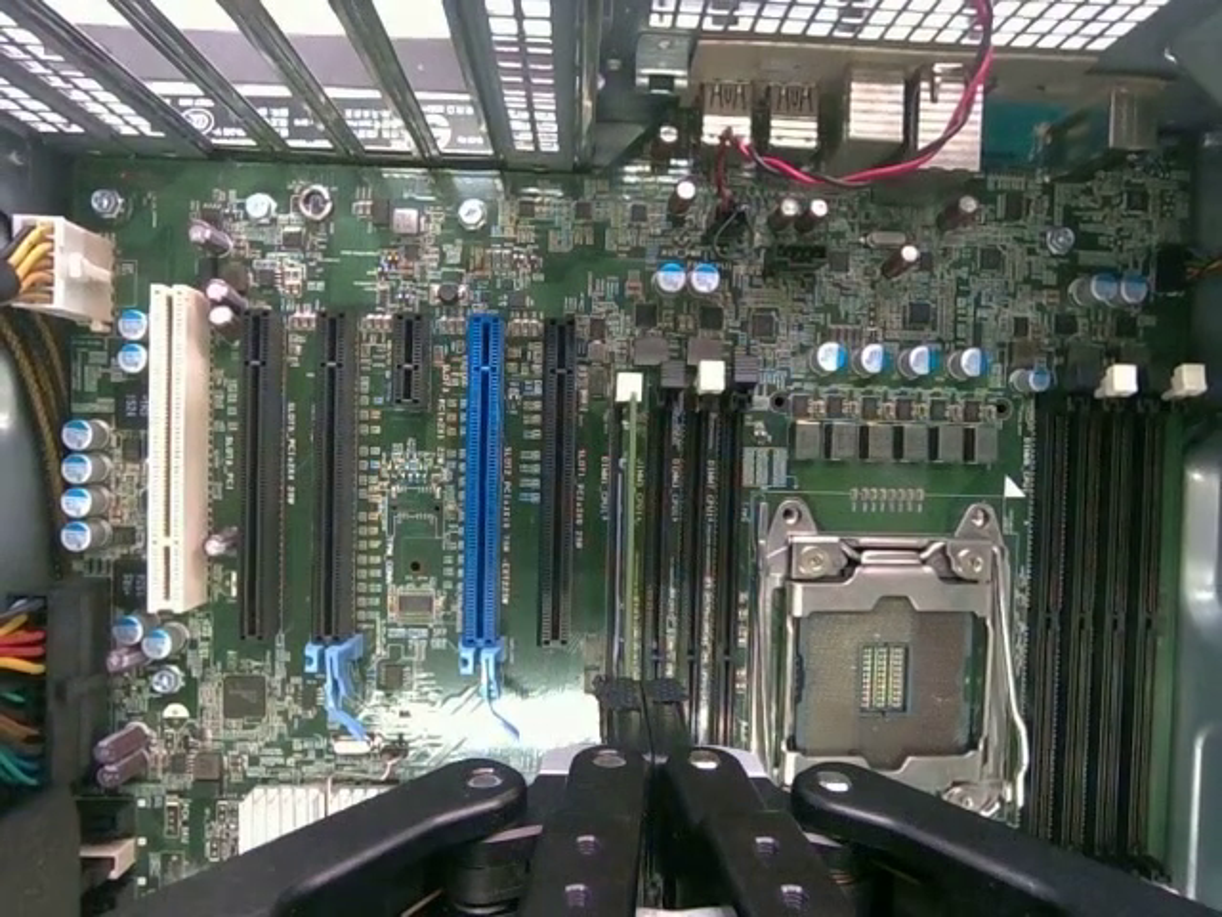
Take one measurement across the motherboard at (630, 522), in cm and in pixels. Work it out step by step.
Physical size ≈ 26.9 cm
Opposite edges: (71, 524), (1030, 522)
Size in the image = √((1030 - 71)² + (524 - 522)²) = 959 px
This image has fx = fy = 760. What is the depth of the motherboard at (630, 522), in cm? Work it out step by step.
Distance from the camera = focal length × physical size / size in the image = 760 × 26.9 / 959 = 21.3 cm
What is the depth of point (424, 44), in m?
0.15
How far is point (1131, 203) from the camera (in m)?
0.22
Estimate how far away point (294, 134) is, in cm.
19.4
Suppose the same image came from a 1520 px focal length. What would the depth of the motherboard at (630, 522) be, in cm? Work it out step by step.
Distance from the camera = focal length × physical size / size in the image = 1520 × 26.9 / 959 = 42.6 cm
